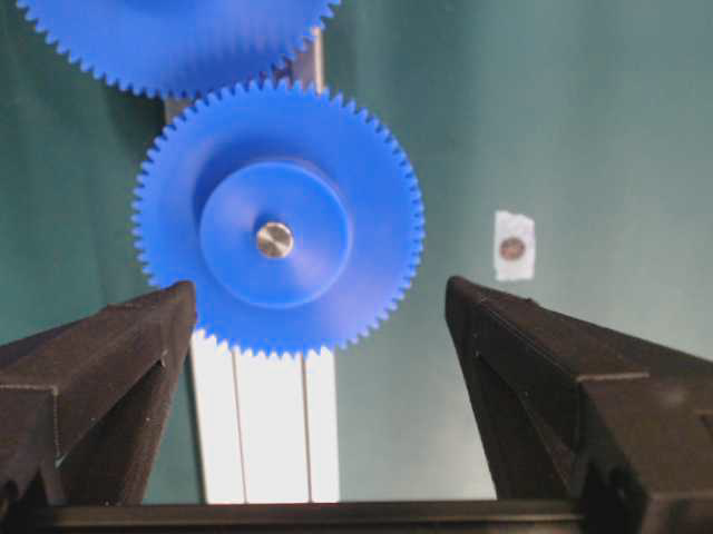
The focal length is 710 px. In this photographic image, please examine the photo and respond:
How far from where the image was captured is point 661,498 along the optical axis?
81 millimetres

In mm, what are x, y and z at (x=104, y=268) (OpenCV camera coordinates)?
(-111, 3, 328)

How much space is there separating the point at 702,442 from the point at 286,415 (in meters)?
0.25

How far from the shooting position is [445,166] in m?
0.31

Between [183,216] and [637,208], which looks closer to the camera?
[183,216]

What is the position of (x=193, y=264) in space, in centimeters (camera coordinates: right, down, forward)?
(-5.3, 0.1, 24.9)

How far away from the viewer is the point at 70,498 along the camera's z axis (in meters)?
0.12

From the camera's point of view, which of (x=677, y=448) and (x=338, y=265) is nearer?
(x=677, y=448)

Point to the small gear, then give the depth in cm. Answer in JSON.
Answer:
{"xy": [280, 233], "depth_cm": 23.4}

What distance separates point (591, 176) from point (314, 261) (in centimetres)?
14.4

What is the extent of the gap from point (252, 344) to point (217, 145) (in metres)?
0.07

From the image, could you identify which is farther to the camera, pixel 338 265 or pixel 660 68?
pixel 660 68

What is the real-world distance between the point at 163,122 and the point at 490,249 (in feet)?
0.51

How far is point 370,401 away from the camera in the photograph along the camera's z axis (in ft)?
1.14

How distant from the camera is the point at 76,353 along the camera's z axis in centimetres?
11.3

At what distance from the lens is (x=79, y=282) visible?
331 millimetres

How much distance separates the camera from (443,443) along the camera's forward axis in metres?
0.36

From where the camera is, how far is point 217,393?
321mm
